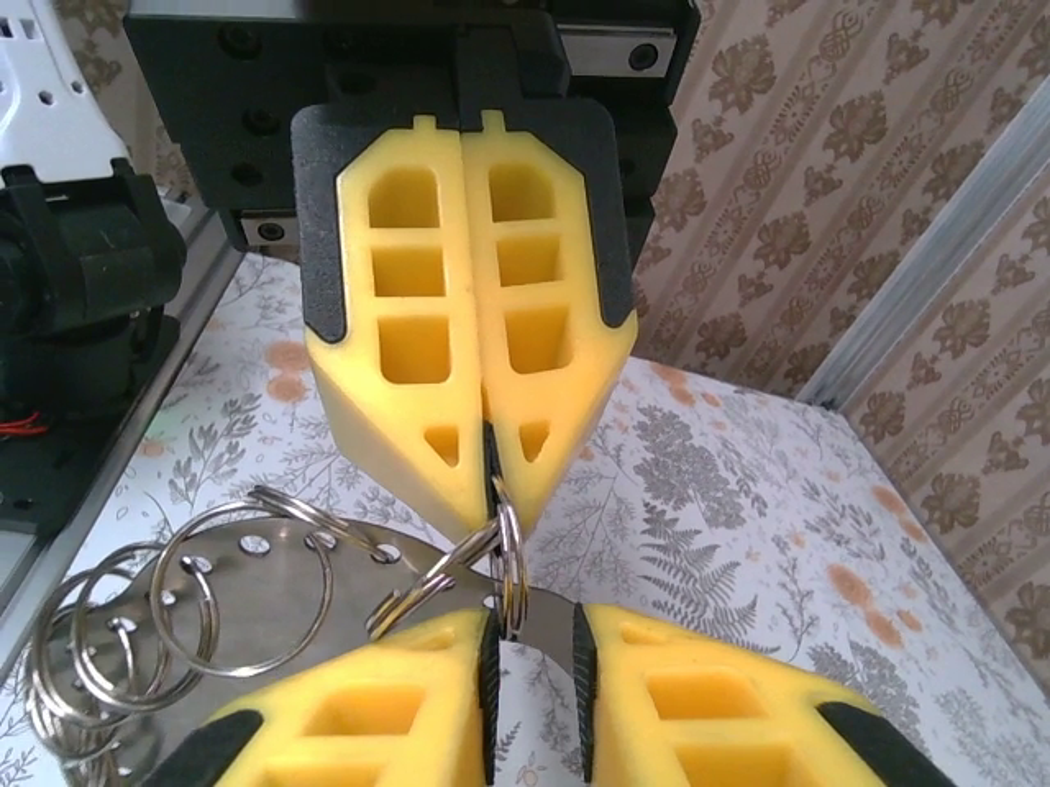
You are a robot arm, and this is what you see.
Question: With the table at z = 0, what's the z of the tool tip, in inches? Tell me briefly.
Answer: The drop is 9.7in.

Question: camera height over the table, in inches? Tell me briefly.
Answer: It's 12.8in up.

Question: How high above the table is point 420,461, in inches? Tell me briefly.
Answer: It's 10.3in up.

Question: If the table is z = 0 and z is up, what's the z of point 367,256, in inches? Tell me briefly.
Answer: It's 11.0in up.

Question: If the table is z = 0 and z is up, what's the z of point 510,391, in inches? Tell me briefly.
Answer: Its height is 10.7in.

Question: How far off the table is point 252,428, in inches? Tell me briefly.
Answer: Its height is 0.0in.

